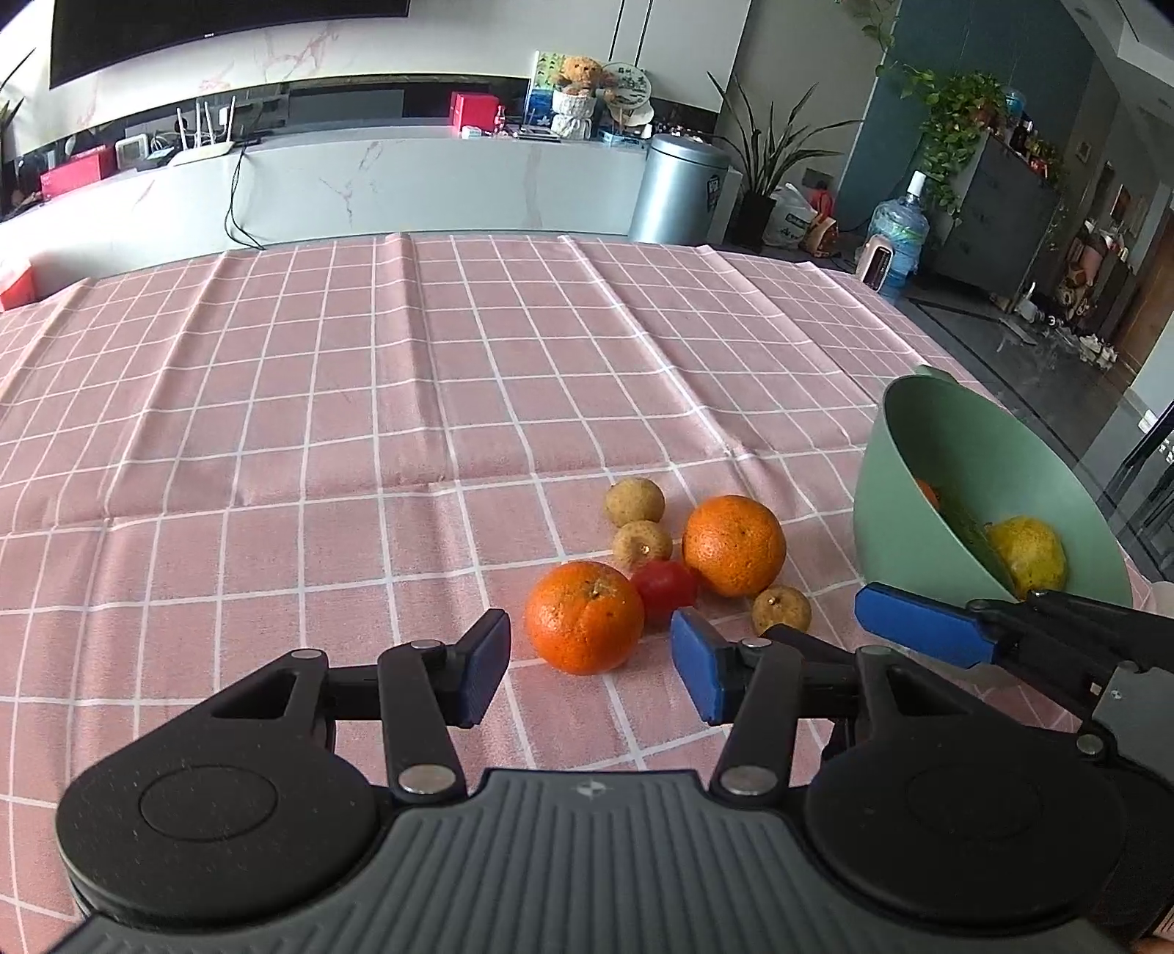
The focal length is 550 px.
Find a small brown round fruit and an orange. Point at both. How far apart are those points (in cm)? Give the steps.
Small brown round fruit: at (780, 604), depth ~ 22.3 cm
Orange: at (585, 614), depth ~ 18.9 cm
Gap across the image ~ 8.4 cm
Depth gap = 22.3 - 18.9 = 3.4 cm
Straight-line distance = sqrt(gap across the image**2 + depth gap**2) = sqrt(8.4**2 + 3.4**2) = 9.1 cm
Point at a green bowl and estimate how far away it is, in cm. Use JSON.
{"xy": [939, 432], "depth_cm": 30.7}
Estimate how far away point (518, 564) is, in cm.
23.8
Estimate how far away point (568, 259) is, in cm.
49.0
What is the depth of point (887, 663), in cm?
8.7
